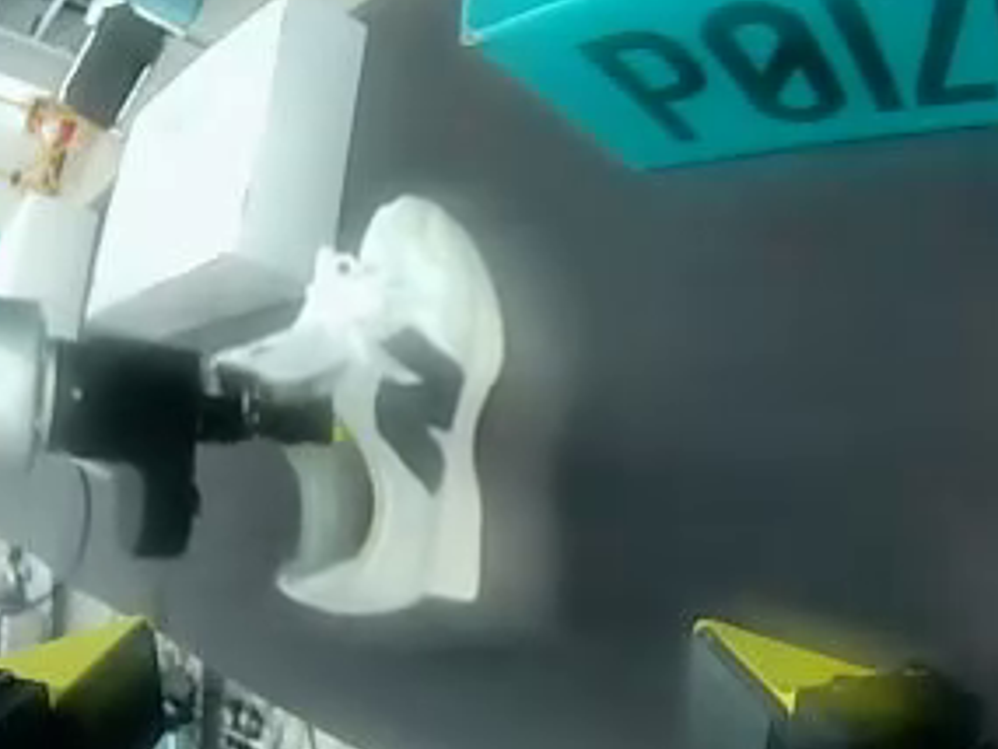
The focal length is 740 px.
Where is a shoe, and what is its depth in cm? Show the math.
Pixel: (397, 330)
Edges: (337, 256), (432, 596)
Apparent size = √((432 − 337)² + (596 − 256)²) = 353 px
Real size ≈ 23.2 cm
Distance = focal length × real size ÷ apparent size = 740 × 23.2 ÷ 353 = 48.6 cm
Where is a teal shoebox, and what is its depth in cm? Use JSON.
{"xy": [887, 43], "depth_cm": 25.5}
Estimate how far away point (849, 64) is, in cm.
27.9
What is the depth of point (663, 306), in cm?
41.2
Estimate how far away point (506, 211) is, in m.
0.516
